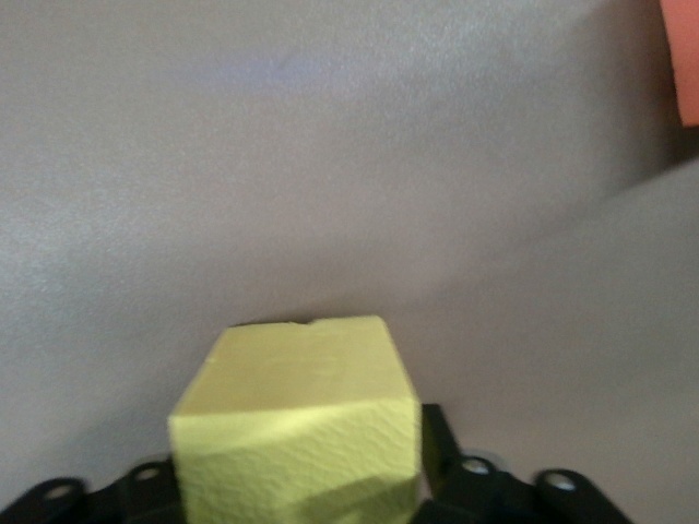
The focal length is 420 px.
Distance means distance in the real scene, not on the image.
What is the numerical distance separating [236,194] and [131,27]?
62 mm

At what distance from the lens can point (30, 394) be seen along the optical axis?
0.517 ft

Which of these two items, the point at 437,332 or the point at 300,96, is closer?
the point at 300,96

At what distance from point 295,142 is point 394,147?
0.115ft

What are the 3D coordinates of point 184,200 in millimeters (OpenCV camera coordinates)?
(-59, -22, 148)

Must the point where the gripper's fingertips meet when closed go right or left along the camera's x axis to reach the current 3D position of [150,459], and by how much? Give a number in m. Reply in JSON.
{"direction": "left", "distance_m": 0.069}

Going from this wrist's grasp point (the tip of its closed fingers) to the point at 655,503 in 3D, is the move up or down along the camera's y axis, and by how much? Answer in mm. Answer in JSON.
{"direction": "down", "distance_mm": 50}

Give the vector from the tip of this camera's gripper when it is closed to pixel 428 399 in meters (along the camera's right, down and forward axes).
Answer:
(0.042, -0.005, 0.008)

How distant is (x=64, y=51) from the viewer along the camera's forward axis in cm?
13.6

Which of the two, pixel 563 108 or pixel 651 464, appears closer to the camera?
pixel 563 108

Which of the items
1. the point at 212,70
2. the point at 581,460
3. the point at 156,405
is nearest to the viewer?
the point at 212,70

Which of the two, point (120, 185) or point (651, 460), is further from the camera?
point (651, 460)

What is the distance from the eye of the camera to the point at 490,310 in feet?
0.545

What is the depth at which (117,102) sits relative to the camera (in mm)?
140

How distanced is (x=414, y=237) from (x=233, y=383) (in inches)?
3.28

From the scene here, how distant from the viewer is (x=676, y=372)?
178mm

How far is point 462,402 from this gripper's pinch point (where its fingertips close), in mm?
57

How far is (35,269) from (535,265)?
0.184 meters

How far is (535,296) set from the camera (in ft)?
0.545

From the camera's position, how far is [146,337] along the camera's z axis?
0.156 m

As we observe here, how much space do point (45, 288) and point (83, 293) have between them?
0.043 feet

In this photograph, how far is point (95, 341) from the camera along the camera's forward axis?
15.5 cm

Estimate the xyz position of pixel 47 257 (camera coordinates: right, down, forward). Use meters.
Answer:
(-0.107, -0.002, 0.148)

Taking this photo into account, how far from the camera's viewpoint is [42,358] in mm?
155

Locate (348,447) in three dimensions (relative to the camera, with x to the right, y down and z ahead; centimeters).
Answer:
(-0.1, 4.2, 9.7)

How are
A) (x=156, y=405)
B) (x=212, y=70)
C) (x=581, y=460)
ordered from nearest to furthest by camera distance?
(x=212, y=70), (x=156, y=405), (x=581, y=460)
